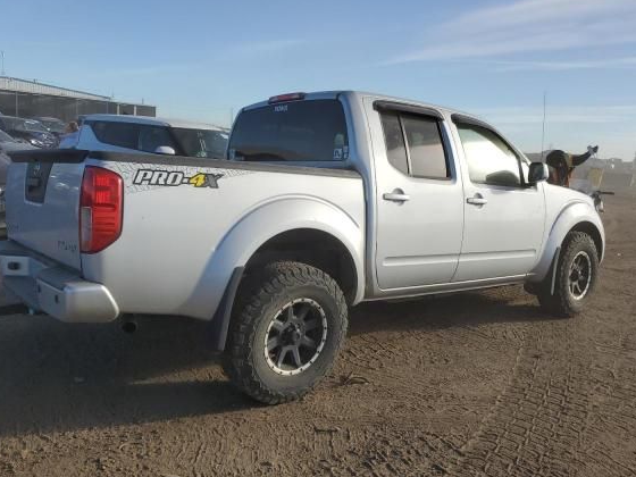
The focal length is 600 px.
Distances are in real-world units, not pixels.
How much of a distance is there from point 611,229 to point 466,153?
35.1 feet

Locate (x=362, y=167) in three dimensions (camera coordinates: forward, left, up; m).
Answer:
(4.09, -0.31, 0.49)

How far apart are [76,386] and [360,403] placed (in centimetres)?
180

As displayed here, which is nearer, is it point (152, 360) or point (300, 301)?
point (300, 301)

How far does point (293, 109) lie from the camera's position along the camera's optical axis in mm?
4706

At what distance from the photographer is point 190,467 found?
2.86 m

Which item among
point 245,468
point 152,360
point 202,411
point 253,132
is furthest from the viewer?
point 253,132

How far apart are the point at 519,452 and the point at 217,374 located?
6.59 feet

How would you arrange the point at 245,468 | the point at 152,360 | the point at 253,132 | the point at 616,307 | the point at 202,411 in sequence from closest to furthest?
the point at 245,468
the point at 202,411
the point at 152,360
the point at 253,132
the point at 616,307

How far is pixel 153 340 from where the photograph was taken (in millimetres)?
4673

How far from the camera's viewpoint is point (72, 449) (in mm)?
3020

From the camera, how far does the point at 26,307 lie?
3.48 m

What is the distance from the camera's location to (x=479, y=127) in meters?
5.17

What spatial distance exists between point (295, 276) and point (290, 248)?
18.6 inches

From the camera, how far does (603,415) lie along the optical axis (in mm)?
3590

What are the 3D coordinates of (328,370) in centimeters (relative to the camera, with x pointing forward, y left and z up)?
(378, -7, -84)

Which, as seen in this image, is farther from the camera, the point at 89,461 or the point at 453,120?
the point at 453,120

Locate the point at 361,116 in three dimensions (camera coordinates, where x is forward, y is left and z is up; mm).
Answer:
(4224, -309, 864)

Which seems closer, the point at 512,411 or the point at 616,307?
the point at 512,411

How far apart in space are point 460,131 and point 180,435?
3.25 metres

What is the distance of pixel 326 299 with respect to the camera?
367 centimetres

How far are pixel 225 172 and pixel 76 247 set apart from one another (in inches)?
34.3

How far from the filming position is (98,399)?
360cm
